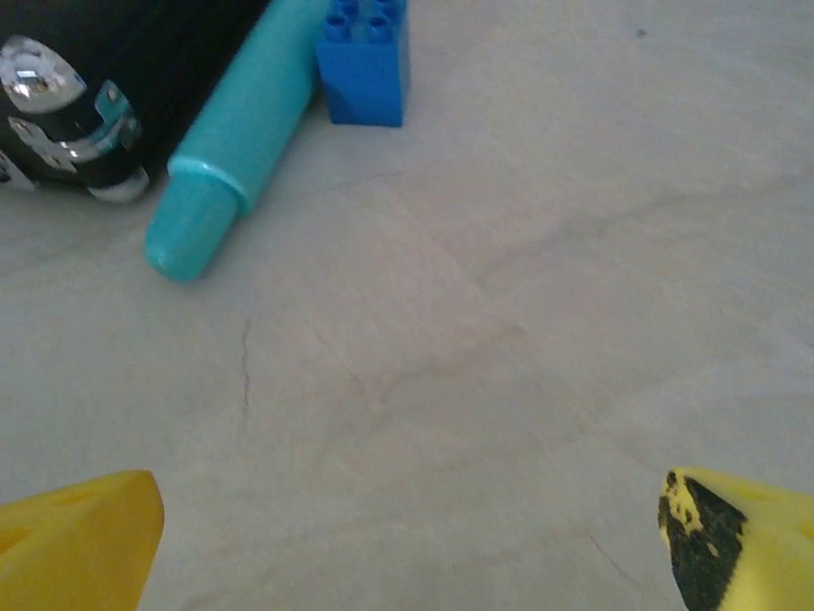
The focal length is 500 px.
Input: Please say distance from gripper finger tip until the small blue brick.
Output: 163 mm, roughly.
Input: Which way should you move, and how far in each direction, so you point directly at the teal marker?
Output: Approximately 60 mm left and 49 mm up.
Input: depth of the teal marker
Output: The camera is 181 mm from the teal marker.
